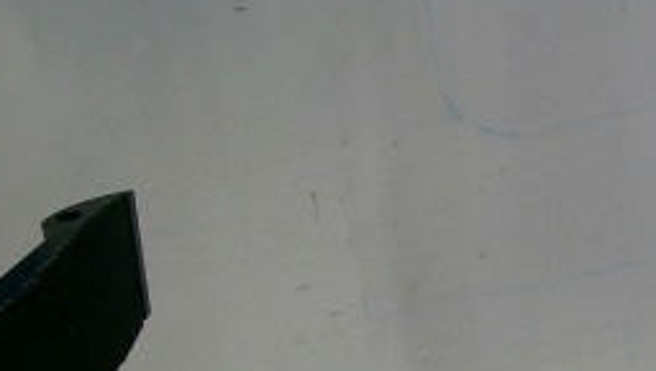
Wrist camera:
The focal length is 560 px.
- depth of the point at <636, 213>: 10 inches
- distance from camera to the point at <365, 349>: 11 inches
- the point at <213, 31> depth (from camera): 9 inches
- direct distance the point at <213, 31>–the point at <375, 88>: 3 inches
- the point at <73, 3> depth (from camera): 9 inches
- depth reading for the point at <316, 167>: 10 inches
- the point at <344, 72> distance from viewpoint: 9 inches
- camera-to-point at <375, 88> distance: 9 inches
